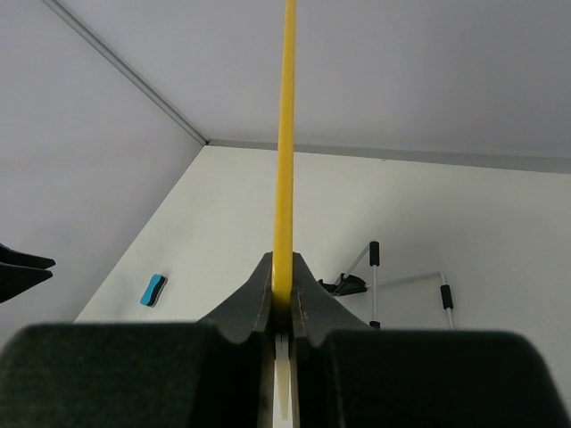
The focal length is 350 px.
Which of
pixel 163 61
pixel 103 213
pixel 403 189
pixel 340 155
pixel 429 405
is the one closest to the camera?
pixel 429 405

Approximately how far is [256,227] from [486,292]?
1.410 ft

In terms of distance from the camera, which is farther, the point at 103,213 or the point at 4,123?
the point at 103,213

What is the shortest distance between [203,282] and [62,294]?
57.3cm

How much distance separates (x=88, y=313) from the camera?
958 mm

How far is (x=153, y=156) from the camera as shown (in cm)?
107.0

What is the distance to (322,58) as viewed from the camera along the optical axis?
0.491m

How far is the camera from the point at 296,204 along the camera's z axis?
2.160ft

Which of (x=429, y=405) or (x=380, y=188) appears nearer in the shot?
(x=429, y=405)

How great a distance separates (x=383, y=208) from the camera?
527 mm

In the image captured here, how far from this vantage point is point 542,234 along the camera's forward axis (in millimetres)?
372

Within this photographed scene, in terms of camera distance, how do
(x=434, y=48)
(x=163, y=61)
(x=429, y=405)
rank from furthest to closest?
(x=163, y=61), (x=434, y=48), (x=429, y=405)

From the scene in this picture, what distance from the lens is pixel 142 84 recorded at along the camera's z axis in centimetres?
99.2

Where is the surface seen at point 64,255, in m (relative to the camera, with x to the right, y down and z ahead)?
(-0.632, 0.105, 0.982)

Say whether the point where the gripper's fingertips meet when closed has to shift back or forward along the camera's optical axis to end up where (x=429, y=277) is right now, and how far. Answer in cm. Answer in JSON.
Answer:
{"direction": "forward", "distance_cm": 27.3}

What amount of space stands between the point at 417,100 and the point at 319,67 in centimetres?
15.1

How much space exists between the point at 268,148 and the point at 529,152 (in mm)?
565

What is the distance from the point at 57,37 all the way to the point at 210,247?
667mm

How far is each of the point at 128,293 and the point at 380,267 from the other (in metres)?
0.671

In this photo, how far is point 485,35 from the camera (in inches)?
13.04

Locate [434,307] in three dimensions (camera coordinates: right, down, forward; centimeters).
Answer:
(17.1, 10.2, 39.8)

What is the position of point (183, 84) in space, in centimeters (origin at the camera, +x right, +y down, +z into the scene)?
(-25.4, -33.1, 85.1)

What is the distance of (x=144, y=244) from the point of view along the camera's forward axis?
0.978 m

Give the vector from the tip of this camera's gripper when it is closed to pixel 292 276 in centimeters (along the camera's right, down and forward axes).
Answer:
(0.3, 0.0, -4.2)

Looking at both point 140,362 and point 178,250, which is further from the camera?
point 178,250

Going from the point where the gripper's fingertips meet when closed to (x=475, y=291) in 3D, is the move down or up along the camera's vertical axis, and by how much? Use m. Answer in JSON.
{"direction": "down", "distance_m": 0.063}

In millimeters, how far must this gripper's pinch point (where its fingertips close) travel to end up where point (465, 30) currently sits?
329
